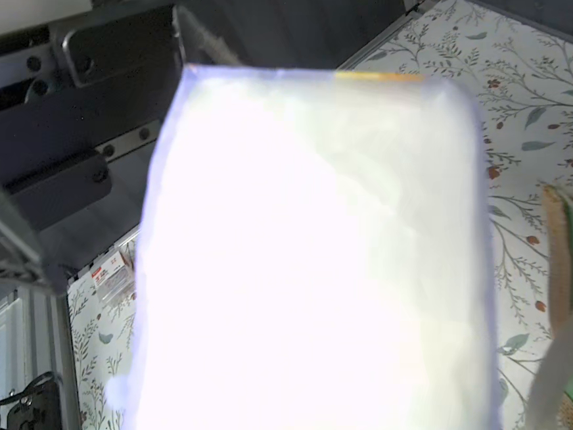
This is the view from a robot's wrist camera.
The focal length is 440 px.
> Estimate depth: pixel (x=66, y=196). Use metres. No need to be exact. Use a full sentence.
From the lens, pixel (x=66, y=196) is about 0.19 metres away.
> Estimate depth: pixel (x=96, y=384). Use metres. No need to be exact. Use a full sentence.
From the lens, pixel (x=96, y=384) is about 0.53 metres away.
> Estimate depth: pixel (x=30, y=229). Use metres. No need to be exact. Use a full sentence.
From the lens, pixel (x=30, y=229) is about 0.13 metres away.
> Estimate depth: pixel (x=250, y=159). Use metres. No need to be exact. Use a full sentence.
From the lens, pixel (x=250, y=159) is about 0.06 metres away.
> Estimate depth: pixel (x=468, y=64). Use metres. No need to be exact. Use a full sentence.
From the lens, pixel (x=468, y=64) is about 0.55 metres away.
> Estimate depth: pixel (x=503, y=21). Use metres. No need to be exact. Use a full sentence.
From the lens, pixel (x=503, y=21) is about 0.57 metres away.
